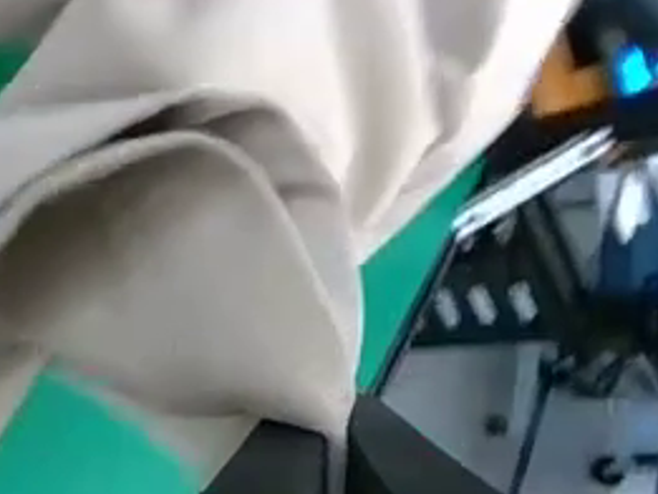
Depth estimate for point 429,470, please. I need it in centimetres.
Approximately 7.8 centimetres.
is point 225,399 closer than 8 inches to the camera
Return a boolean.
True
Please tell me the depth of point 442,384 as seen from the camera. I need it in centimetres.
Approximately 248.9 centimetres.
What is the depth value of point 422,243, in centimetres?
Approximately 68.5 centimetres.
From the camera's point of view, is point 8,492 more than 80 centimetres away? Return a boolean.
False
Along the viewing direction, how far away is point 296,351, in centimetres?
Approximately 10.4 centimetres.
